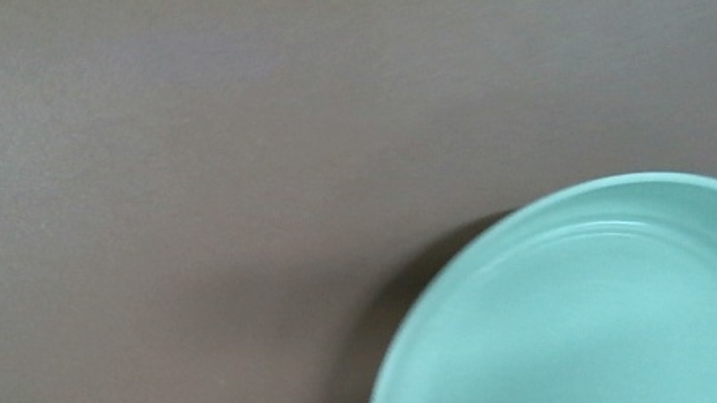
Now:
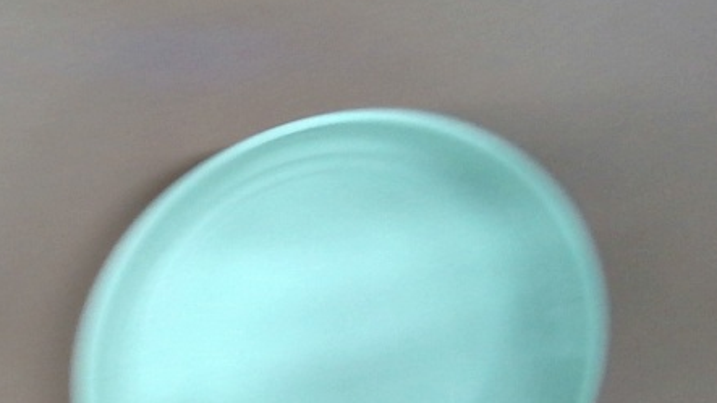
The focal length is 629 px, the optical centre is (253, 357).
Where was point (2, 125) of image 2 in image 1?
[285, 212]
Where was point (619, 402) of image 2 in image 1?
out of view
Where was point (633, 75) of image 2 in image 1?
out of view
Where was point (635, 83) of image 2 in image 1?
out of view
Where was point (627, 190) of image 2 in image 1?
out of view
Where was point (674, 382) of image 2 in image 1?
out of view
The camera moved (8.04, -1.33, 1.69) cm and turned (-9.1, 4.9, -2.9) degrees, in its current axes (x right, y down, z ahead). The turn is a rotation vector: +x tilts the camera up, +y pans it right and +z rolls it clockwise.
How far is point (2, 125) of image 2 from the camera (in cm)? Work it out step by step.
In image 1: (285, 212)
Lens distortion: small
Corrected for the turn = (285, 212) rotated by (9.1, -4.9, 2.9) degrees = (242, 103)
Disparity in x = 242 - 2 = 240 px
Pixels from centre = 242 - 253 = -11 px
Depth = (focal length · move right - pixels from centre · move ahead) / disparity = (629 · 8.04 - (-11) · 1.69) / 240 = (5057.16 - (-18.59)) / 240 = 5075.75 / 240 = 21.1 cm
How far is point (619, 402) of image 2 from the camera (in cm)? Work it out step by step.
In image 1: out of view, so can't triangulate
Depth ≈ 28.2 cm
